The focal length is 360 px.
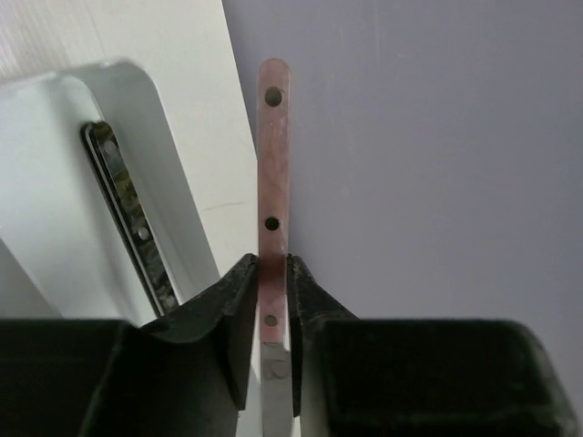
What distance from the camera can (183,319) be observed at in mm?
80

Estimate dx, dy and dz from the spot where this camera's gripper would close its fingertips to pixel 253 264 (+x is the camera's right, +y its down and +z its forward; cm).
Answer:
(-0.6, -0.2, -2.1)

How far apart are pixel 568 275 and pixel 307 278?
0.956 feet

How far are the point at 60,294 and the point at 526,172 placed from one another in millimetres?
303

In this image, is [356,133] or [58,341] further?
[356,133]

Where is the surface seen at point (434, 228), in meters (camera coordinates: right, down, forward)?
(0.131, 0.005, 0.313)

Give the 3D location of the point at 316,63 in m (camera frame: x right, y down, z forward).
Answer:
(0.024, -0.121, 0.272)

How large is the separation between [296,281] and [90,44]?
0.475 feet

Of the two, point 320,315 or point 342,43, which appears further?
point 342,43

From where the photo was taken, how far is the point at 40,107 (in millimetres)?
138

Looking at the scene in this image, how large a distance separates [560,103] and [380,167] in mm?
126

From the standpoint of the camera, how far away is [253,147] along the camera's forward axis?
12.37 inches

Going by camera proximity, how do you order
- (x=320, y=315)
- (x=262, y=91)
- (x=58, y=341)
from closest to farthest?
(x=58, y=341) < (x=320, y=315) < (x=262, y=91)

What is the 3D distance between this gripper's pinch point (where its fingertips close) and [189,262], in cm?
7.8

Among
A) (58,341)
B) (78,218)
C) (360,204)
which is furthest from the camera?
(360,204)

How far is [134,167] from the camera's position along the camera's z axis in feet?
0.579

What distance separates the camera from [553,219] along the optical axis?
273 mm

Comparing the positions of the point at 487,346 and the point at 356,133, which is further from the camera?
the point at 356,133

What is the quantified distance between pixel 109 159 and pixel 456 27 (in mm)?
225

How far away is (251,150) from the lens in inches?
12.22

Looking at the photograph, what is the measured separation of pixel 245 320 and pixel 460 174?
10.05 inches

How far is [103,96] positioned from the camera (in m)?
0.153

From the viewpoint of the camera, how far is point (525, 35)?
0.219 meters

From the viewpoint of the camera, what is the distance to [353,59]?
0.261m

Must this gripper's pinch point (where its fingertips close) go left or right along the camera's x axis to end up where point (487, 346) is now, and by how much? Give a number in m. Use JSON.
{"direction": "right", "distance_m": 0.024}

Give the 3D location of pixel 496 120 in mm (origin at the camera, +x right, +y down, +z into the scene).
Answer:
(149, -72, 250)

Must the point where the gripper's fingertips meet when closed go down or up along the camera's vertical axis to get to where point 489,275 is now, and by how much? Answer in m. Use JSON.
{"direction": "down", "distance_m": 0.031}
